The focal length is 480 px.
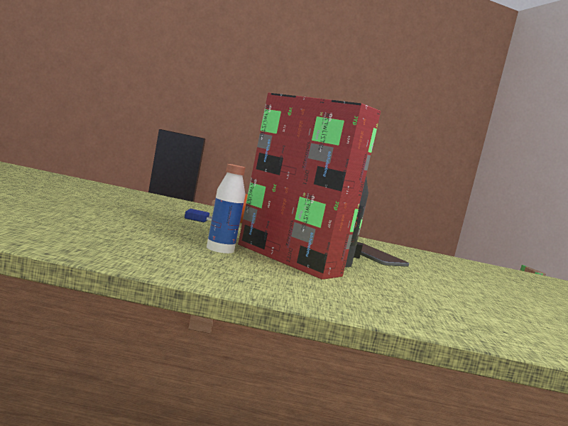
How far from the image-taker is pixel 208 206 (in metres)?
1.239

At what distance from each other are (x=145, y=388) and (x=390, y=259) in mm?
1249

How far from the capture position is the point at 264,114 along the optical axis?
83.2cm

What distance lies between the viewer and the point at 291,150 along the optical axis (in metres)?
0.791

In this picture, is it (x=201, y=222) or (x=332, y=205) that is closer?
(x=332, y=205)

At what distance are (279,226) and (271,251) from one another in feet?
0.150

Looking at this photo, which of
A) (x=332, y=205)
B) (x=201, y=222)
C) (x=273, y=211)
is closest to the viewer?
(x=332, y=205)

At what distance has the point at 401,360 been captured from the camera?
2592mm

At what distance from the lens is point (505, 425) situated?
2106 mm

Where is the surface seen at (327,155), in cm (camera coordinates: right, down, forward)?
(6.8, -8.9, 74.4)

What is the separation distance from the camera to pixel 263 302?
1.905 feet

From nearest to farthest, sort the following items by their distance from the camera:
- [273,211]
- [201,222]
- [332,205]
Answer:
[332,205] → [273,211] → [201,222]

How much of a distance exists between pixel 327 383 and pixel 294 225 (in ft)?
5.146

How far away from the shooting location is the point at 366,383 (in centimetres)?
222.8

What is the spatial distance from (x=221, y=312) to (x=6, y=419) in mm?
1308

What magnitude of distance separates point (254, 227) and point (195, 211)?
0.734 ft

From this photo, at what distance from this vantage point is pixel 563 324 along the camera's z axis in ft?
2.568

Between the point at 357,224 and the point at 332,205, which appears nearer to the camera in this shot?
the point at 332,205

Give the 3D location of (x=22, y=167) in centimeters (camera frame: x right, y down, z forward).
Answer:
(-68.0, -11.9, 124.2)

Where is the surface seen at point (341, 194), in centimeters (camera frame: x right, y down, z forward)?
(8.7, -2.9, 72.5)

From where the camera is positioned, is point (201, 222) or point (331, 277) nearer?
point (331, 277)

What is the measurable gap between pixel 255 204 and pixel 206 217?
0.200 meters

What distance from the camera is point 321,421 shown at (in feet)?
6.020
